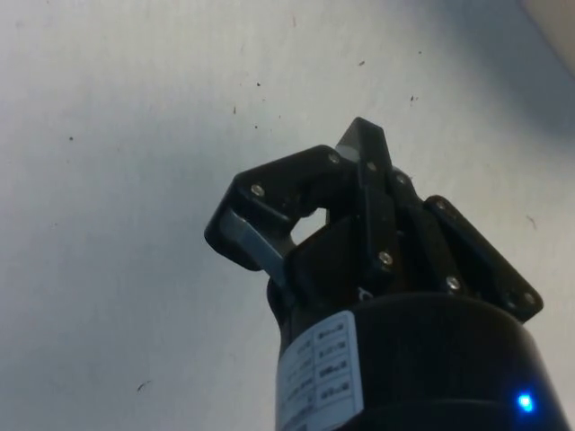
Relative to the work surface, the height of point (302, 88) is zero centimetres.
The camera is thirty-nine centimetres above the work surface.
